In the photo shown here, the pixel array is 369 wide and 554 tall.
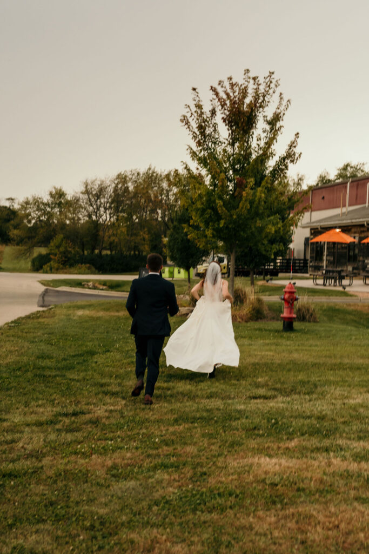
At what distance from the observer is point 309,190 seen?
52.9ft

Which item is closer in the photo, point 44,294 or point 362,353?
point 362,353

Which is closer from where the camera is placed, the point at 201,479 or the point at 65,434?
the point at 201,479

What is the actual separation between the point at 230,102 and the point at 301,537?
46.5ft

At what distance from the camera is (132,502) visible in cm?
355

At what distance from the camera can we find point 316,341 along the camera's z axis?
11.1 meters

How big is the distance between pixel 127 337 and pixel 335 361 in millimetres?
4662

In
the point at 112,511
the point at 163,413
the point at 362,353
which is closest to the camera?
the point at 112,511

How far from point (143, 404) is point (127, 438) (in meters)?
1.17

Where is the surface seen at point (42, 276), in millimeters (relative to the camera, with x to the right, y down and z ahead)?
(-11086, -21, 39656)

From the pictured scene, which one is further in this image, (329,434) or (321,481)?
(329,434)

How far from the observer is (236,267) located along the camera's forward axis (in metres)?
30.6

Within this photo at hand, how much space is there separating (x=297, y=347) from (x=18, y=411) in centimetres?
612

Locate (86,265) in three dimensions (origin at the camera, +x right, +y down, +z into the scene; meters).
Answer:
(-9.65, -1.09, 49.72)

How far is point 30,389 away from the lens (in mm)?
6754

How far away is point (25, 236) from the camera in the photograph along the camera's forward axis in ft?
189

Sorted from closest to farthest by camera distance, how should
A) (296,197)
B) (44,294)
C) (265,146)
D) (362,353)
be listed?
(362,353) < (265,146) < (296,197) < (44,294)

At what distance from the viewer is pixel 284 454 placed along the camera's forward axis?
4.42 m

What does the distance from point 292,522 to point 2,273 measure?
44.2 metres

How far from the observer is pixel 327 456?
4363 millimetres

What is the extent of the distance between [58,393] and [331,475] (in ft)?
12.6

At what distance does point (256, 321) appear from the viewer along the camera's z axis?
14641 mm

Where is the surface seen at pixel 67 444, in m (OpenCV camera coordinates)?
(-1.09, 1.56, 4.71)
